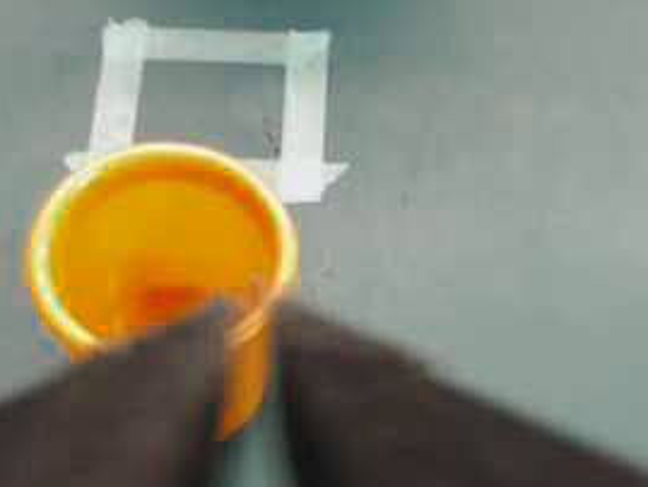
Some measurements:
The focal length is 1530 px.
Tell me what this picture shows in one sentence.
Two dark gripper fingers are at the rim of an orange cup, next to a square outlined in whitish tape on a plain greenish-grey surface.

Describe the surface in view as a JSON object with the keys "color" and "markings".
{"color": "greenish grey", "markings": "a square outline of whitish tape"}

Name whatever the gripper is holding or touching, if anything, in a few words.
The rim of an orange cup

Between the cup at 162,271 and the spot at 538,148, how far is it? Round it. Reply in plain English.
~11 centimetres

